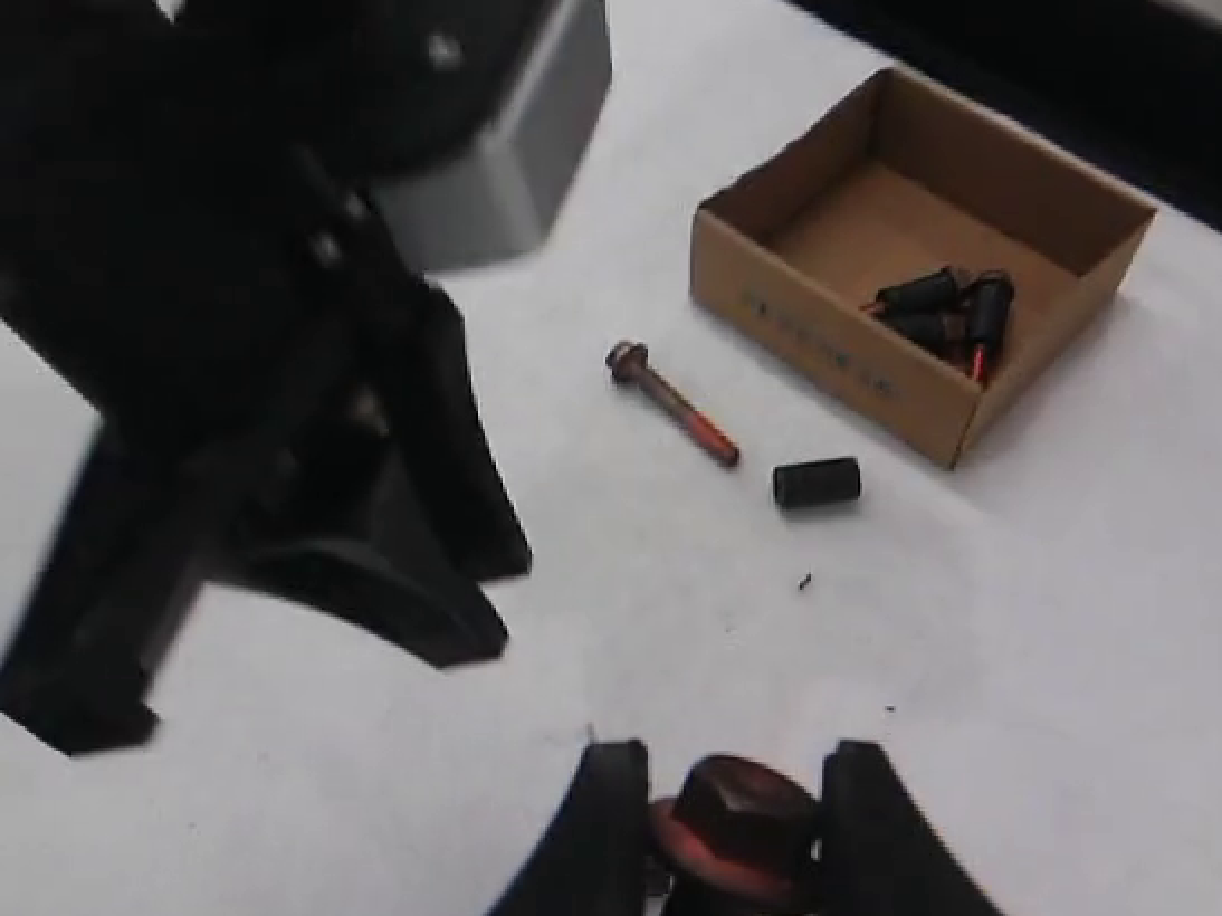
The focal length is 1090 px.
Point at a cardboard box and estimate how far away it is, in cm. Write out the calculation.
Location: (787, 278)
Edge pixels: (769, 159), (1065, 347)
Size in pixels = √((1065 − 769)² + (347 − 159)²) = 351 px
True size ≈ 16.2 cm
Depth = focal length × true size / size in pixels = 1090 × 16.2 / 351 = 50.3 cm
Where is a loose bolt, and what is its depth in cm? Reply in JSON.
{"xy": [673, 403], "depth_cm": 47.8}
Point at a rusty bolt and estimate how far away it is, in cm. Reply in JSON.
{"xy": [736, 834], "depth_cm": 10.0}
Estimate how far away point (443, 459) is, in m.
0.229
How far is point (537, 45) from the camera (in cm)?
18.0
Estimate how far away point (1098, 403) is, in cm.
50.9
